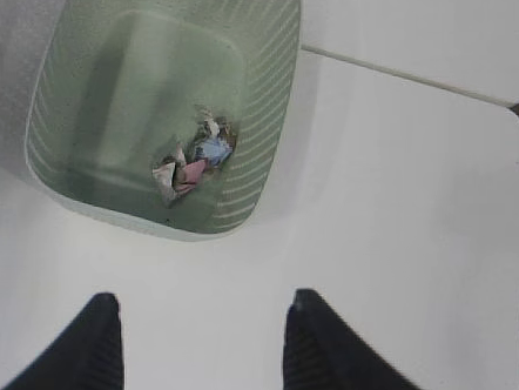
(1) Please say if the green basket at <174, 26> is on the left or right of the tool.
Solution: Left.
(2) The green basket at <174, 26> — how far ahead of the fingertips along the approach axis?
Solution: 15.3 inches.
